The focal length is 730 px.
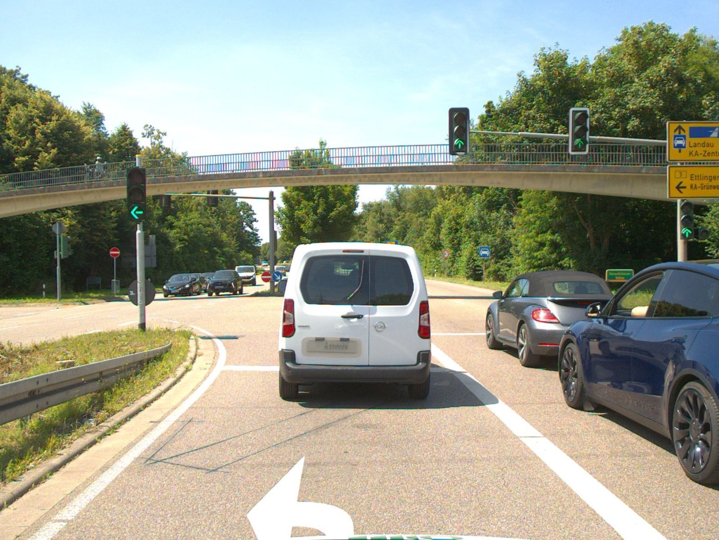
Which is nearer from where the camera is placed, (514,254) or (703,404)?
(703,404)

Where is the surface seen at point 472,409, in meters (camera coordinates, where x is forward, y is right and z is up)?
(7.98, 1.24, -1.46)

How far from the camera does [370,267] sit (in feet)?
26.4

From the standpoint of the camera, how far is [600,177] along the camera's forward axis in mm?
34430

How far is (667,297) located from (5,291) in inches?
2074

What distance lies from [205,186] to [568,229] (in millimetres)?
20458

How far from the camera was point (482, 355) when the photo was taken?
1298cm

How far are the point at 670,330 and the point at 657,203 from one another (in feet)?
129

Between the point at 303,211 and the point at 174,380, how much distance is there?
1470 inches

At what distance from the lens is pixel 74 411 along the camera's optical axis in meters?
7.00

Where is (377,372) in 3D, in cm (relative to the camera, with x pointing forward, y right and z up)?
(784, 20, -105)

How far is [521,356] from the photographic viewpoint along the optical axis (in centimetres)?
1188

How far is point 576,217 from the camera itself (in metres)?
42.7

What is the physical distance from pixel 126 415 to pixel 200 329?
36.3 feet

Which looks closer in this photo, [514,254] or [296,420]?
[296,420]

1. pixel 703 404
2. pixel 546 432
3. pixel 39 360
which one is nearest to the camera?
pixel 703 404

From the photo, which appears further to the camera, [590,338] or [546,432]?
[590,338]

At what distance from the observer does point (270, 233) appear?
41550 mm

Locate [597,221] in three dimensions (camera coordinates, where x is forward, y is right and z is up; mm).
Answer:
(40873, 13458, 2615)

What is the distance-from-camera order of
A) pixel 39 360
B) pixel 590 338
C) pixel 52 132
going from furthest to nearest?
pixel 52 132 → pixel 39 360 → pixel 590 338

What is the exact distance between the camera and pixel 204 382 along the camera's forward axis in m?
9.68

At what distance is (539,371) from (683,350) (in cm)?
544

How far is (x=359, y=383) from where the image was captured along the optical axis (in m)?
7.89
